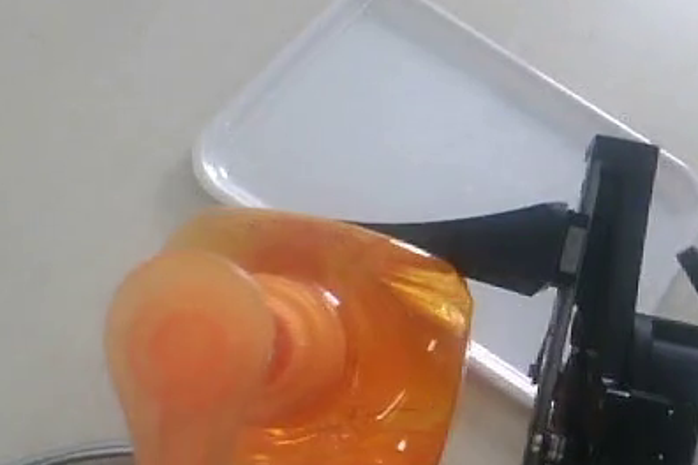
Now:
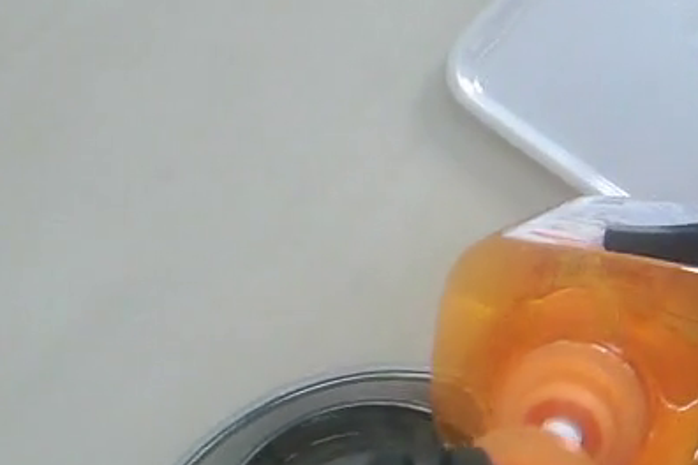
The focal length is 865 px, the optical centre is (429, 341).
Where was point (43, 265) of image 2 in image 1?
out of view
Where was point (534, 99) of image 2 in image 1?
[280, 179]
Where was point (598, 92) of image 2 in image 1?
[343, 173]
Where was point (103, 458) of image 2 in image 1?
out of view
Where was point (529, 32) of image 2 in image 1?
[274, 116]
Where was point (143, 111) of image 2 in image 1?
out of view
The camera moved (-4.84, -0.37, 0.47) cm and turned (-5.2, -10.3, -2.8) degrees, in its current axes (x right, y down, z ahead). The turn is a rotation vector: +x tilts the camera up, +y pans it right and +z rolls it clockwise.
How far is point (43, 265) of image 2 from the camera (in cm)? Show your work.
Same point in image 1: out of view, so can't triangulate
Estimated depth ≈ 43.7 cm
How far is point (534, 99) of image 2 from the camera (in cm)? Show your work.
Same point in image 1: (280, 179)
Lens distortion: small
Corrected for the turn = (280, 179) rotated by (5.2, 10.3, 2.8) degrees = (446, 95)
Disparity in x = 446 - 534 = -88 px
Pixels from centre = 446 - 429 = 17 px
Depth = (focal length * move right - pixels from centre * move ahead) / disparity = (865 * (-4.84) - 17 * 0.47) / (-88) = (-4186.6 - 7.99) / (-88) = -4194.59 / (-88) = 47.7 cm
